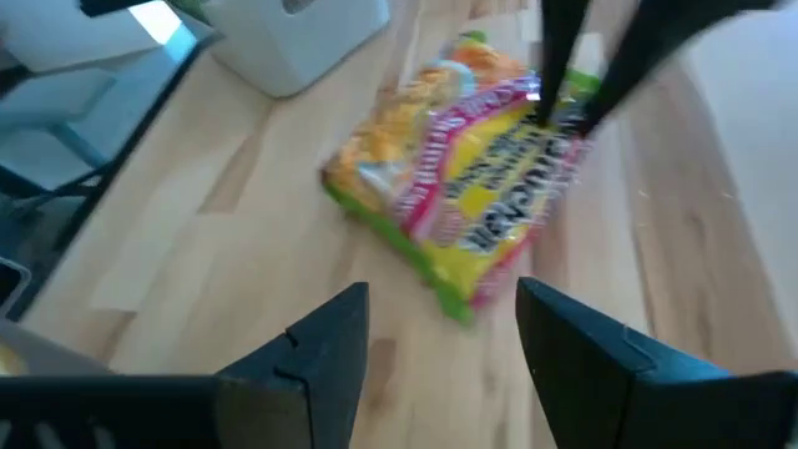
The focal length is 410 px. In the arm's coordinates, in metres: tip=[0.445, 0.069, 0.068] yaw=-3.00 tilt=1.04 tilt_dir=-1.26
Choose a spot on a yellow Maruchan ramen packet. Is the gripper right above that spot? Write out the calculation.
Yellow Maruchan ramen packet: at (447, 170)
Where the gripper would land: (481, 374)
Error right in the image ≈ -0.003 m
Error up in the image ≈ 0.087 m
Image right, in the arm's axes = (cos(yaw), sin(yaw)) = (cos(-3.00), sin(-3.00)) = (-0.990, -0.141)
Image up, in the arm's axes = (-sin(yaw), cos(yaw)) = (0.141, -0.990)
Move = error right · image right + error up · image up = -0.003 · (-0.990, -0.141) + 0.087 · (0.141, -0.990) = (0.015, -0.086) m
Goal = tip + move = (0.445, 0.069) + (0.015, -0.086) = (0.460, -0.017) m
Length of the move = √(0.015² + (-0.086)²) = 0.087 m
Lined up (within 0.02 m)? 0.087 ≥ 0.02, so no
